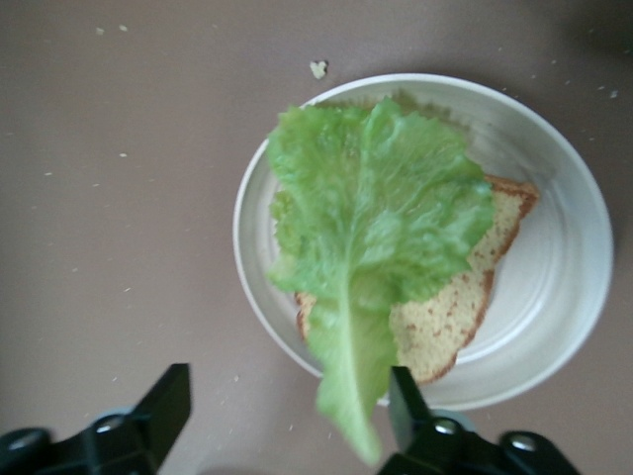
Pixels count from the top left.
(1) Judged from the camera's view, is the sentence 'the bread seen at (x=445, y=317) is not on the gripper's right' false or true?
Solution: false
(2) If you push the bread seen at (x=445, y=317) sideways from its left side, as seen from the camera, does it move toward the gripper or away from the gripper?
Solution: away from the gripper
